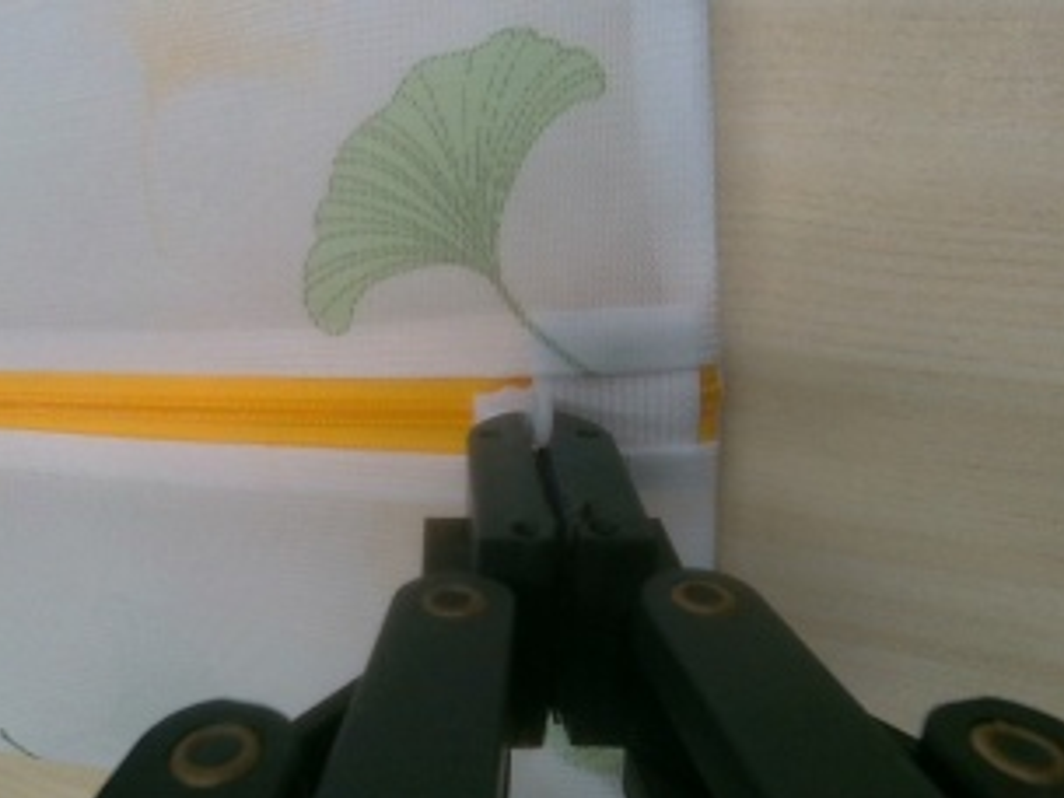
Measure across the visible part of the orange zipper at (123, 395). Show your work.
True size ≈ 1.2 cm
Opposite edges: (123, 434), (124, 375)
Size in the image = √((124 - 123)² + (434 - 375)²) = 59 px
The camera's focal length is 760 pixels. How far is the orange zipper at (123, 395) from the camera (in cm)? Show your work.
Distance = focal length × true size / size in the image = 760 × 1.2 / 59 = 15.5 cm
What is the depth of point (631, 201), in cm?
11.5
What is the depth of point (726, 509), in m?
0.121
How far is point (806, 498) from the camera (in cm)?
11.7
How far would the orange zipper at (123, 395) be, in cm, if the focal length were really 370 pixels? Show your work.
Distance = focal length × true size / size in the image = 370 × 1.2 / 59 = 7.5 cm
